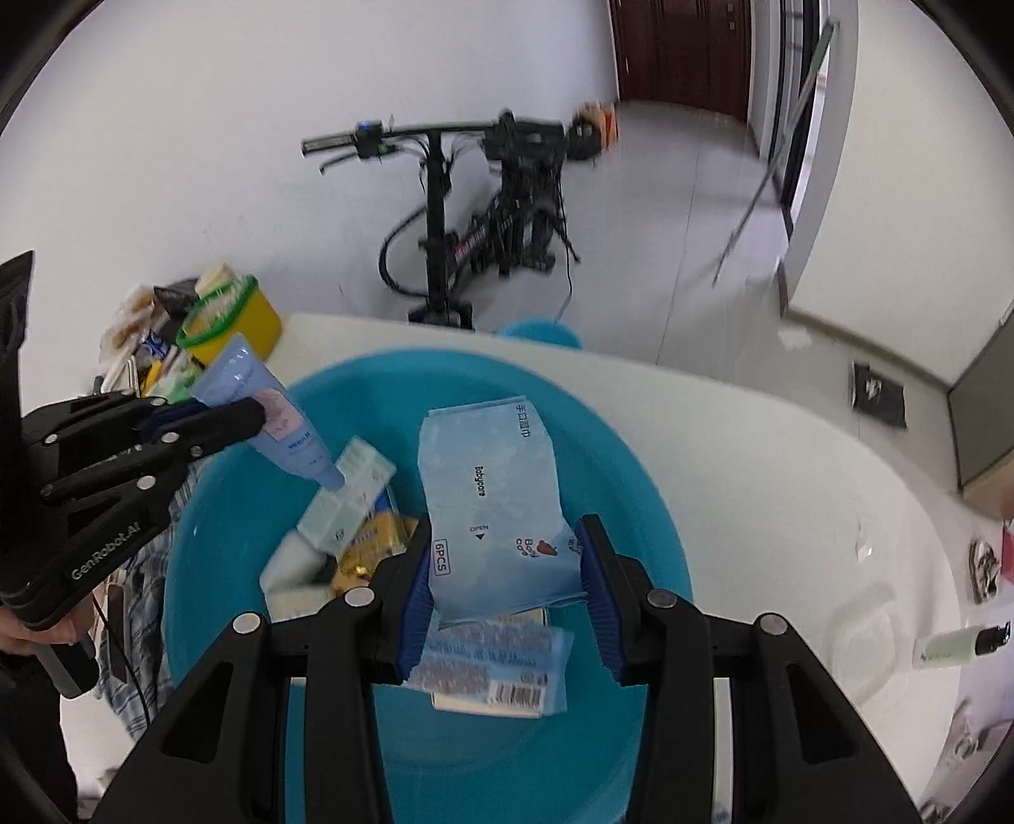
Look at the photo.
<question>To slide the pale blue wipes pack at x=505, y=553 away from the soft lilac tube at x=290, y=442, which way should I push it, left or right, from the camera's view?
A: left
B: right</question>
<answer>B</answer>
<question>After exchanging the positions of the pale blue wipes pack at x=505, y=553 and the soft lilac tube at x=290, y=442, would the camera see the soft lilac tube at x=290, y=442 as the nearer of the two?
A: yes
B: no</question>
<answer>A</answer>
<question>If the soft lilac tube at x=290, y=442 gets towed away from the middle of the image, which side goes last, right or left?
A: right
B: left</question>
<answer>A</answer>
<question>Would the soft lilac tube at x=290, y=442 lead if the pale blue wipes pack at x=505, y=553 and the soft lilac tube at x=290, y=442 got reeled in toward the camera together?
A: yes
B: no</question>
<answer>B</answer>
